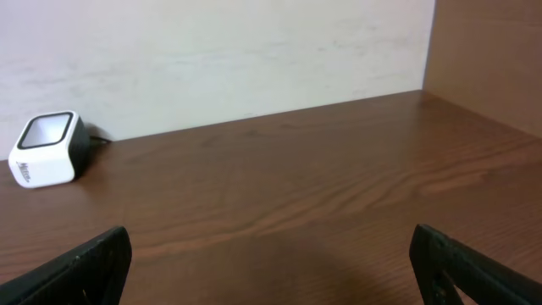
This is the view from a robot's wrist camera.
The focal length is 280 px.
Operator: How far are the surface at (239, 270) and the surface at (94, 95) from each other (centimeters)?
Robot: 44.5
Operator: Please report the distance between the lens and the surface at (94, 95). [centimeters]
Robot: 51.5
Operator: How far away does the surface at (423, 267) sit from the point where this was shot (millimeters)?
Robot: 89
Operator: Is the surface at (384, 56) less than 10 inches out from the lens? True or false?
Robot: False.
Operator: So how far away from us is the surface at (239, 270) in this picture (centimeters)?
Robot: 27.6
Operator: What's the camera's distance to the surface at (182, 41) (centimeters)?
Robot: 50.3
